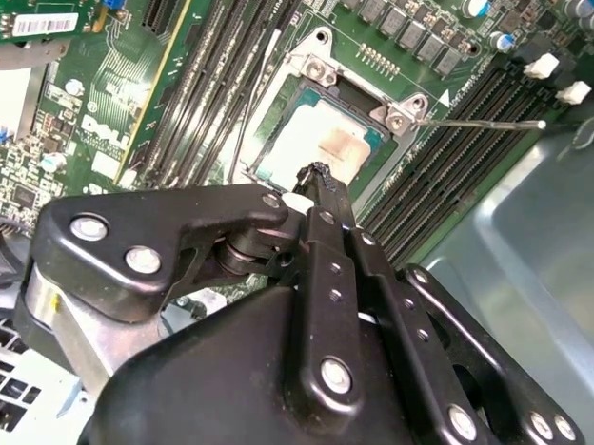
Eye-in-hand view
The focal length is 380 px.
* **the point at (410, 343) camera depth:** 82 mm
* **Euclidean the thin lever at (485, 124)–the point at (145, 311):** 131 mm
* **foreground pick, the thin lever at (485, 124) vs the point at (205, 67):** the thin lever at (485, 124)
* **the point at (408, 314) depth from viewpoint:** 93 mm
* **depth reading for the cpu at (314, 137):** 187 mm
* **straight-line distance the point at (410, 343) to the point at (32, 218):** 237 mm
